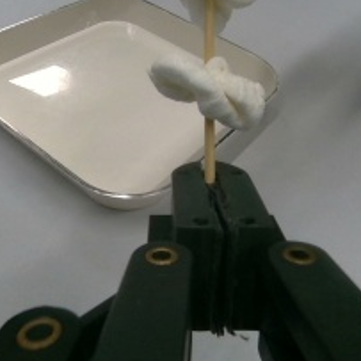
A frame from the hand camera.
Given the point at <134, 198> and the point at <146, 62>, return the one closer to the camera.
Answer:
point at <134, 198>
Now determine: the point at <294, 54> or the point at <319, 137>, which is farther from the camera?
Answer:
point at <294, 54>
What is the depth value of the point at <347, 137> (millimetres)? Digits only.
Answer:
237
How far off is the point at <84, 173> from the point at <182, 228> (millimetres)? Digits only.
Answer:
117
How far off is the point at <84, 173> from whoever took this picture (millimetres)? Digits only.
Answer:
186
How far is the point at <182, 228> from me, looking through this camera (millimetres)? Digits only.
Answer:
80
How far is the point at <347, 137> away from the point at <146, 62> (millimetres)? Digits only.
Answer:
135
